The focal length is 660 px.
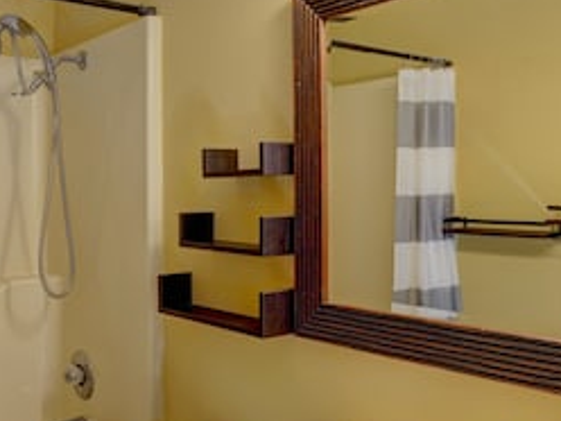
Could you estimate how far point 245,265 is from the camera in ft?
5.66

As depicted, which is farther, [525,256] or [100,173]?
[100,173]

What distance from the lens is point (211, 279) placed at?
1832 mm

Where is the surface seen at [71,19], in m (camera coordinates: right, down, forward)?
(-0.82, -0.74, 2.46)

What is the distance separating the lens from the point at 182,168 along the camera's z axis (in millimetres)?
1935

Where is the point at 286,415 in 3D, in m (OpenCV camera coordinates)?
(0.00, 0.49, 1.60)

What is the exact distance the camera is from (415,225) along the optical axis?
1351mm

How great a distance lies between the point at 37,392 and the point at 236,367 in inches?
38.8

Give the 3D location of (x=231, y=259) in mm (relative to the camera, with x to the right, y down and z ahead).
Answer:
(-140, 131, 1765)

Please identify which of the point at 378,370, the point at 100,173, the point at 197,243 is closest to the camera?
the point at 378,370

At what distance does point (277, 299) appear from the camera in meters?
1.50

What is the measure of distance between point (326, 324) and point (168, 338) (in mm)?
693

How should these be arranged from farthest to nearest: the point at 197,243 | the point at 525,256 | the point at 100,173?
the point at 100,173 → the point at 197,243 → the point at 525,256

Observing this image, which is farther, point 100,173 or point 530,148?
point 100,173

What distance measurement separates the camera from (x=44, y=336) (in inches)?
91.9

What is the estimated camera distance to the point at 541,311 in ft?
3.84

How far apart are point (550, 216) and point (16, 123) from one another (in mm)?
1944

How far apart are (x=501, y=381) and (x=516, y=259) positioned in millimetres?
211

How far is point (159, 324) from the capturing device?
198 centimetres

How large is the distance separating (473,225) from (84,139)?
1492 mm

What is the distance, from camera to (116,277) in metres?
2.12

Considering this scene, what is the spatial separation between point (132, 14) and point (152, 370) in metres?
1.13

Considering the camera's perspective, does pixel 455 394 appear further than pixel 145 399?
No
